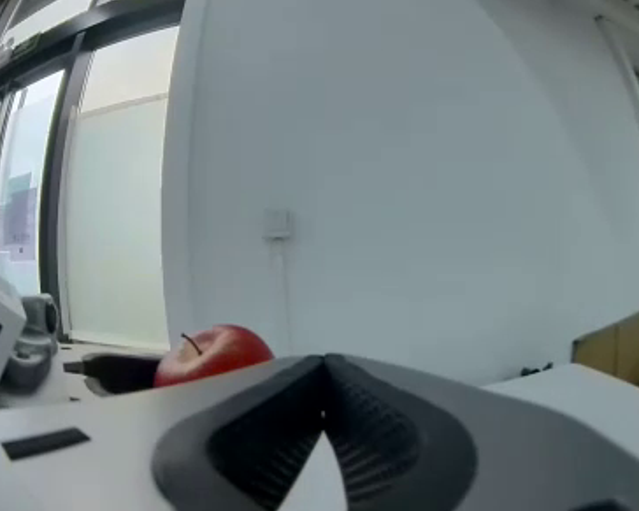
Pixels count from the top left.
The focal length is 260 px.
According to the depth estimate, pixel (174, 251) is 74.2cm from the camera.
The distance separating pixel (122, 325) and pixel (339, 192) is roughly 117.4cm.
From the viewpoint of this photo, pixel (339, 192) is 75.6cm away.
